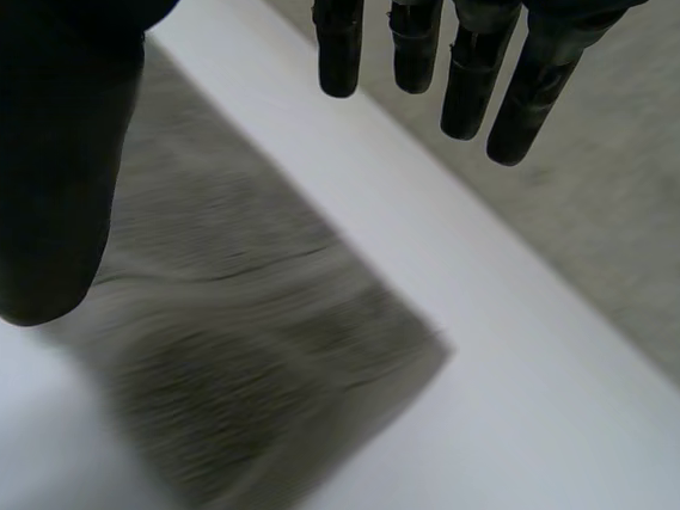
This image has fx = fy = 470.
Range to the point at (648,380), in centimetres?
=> The camera is separated from the point at (648,380) by 54.1 cm.
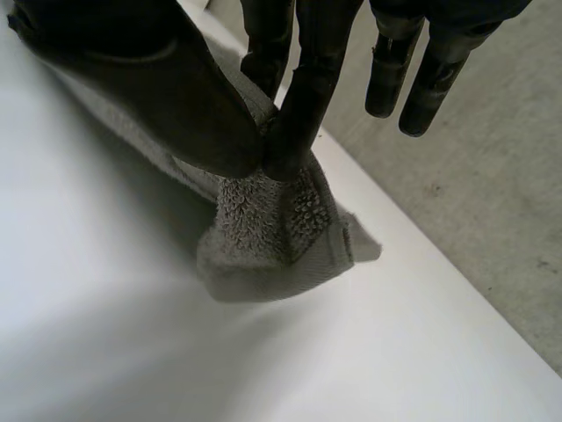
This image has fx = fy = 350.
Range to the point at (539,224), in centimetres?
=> The camera is separated from the point at (539,224) by 55.3 cm.
